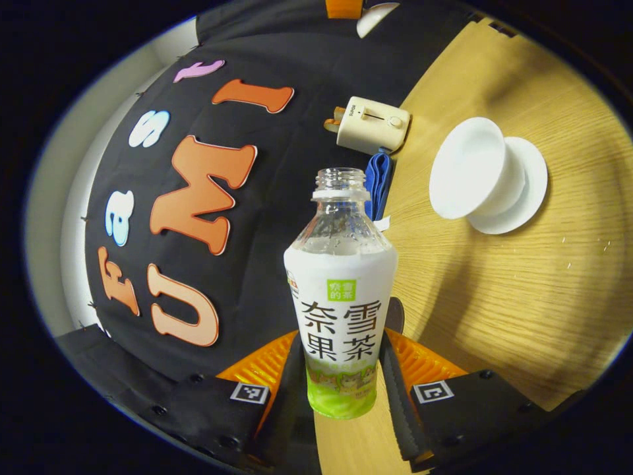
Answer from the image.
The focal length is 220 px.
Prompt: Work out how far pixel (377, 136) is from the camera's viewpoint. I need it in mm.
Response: 405 millimetres

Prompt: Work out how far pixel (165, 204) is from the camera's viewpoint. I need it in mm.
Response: 533 millimetres

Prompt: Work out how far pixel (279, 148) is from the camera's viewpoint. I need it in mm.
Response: 575 millimetres

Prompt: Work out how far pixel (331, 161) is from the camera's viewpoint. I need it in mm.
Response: 591 millimetres

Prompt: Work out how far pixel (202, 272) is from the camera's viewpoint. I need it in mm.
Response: 548 millimetres

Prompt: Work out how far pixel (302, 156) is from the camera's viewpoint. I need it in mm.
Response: 581 millimetres

